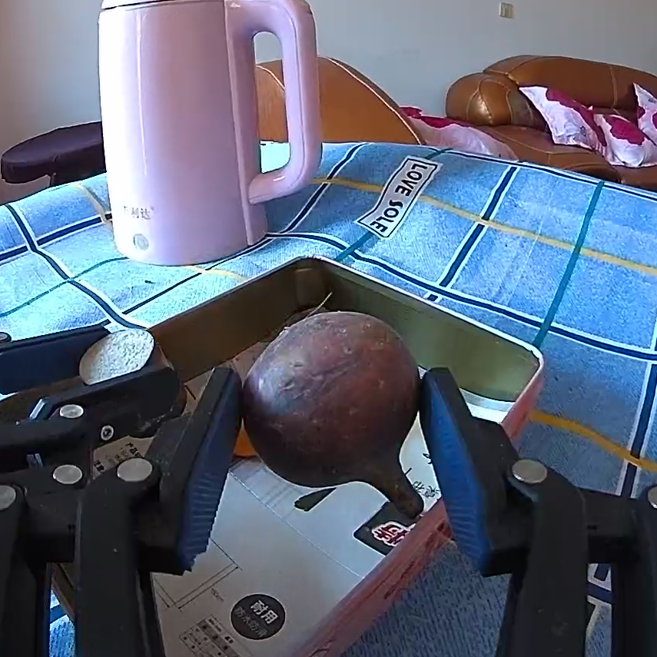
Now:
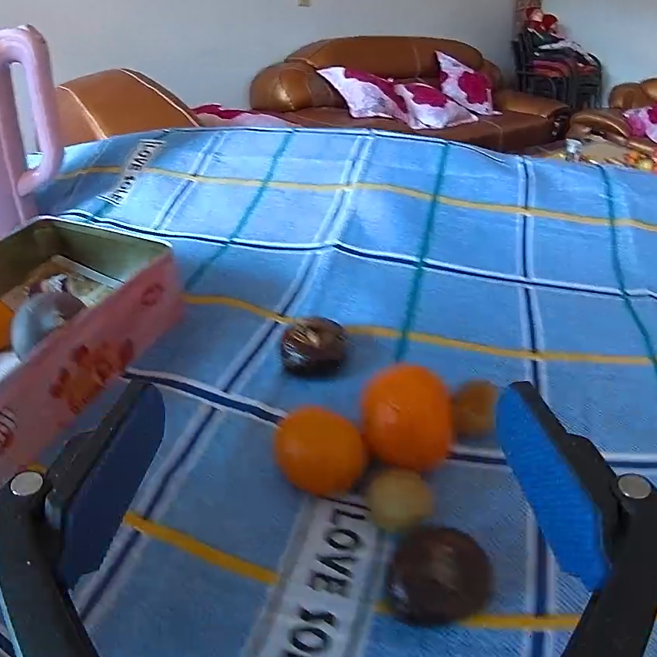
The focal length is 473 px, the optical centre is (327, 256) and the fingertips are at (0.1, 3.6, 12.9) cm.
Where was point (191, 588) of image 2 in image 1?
out of view
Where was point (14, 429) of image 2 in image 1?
[326, 648]
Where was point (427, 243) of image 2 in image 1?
out of view
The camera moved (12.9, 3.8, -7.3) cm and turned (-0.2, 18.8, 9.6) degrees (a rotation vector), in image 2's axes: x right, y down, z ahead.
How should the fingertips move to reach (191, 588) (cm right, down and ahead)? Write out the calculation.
Match in image 1: out of view, so can't triangulate
Depth ≈ 13.5 cm
Right of the camera ≈ -4.9 cm
Down from the camera ≈ 12.1 cm
From the fingertips = (right, down, depth) − fingertips = (-4.9, 12.1, 13.5) − (0.1, 3.6, 12.9) = (-5.0, 8.5, 0.6) cm
Would closing now pinch that exact spot? no
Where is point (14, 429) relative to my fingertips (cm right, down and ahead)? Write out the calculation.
Match in image 1: (326, 648)
Lens distortion: too large to triangulate
Depth ≈ 17.1 cm
Right of the camera ≈ -14.3 cm
Down from the camera ≈ 7.9 cm
From the fingertips = (right, down, depth) − fingertips = (-14.3, 7.9, 17.1) − (0.1, 3.6, 12.9) = (-14.4, 4.3, 4.2) cm
Would closing now pinch that exact spot? no
